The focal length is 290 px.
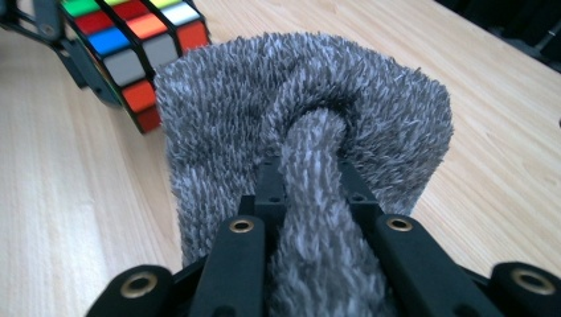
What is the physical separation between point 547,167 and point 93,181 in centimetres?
38.1

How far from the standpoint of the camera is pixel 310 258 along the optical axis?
6.4cm

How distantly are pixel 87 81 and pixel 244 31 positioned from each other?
229 mm

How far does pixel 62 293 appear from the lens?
0.16 meters

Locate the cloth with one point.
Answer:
(311,119)

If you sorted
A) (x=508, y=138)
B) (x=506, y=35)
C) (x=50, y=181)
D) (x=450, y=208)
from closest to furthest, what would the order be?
(x=50, y=181), (x=450, y=208), (x=508, y=138), (x=506, y=35)

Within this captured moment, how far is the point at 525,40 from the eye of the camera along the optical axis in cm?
169.5

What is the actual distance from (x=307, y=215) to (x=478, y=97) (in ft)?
1.08

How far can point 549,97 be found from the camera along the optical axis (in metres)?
0.33

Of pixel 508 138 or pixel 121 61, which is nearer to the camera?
pixel 121 61

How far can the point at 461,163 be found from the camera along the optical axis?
25.2 centimetres

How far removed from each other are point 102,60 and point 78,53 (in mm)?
38

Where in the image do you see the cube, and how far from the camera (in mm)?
(135, 45), 135 mm

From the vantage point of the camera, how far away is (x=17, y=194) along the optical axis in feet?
0.64

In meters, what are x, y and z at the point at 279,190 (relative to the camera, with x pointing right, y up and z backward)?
(0.000, -0.009, -0.080)

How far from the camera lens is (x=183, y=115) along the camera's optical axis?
0.10m

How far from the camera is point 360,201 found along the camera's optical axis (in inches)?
3.02

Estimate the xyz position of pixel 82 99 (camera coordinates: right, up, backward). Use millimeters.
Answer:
(-174, 52, -252)

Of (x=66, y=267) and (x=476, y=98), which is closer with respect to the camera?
(x=66, y=267)
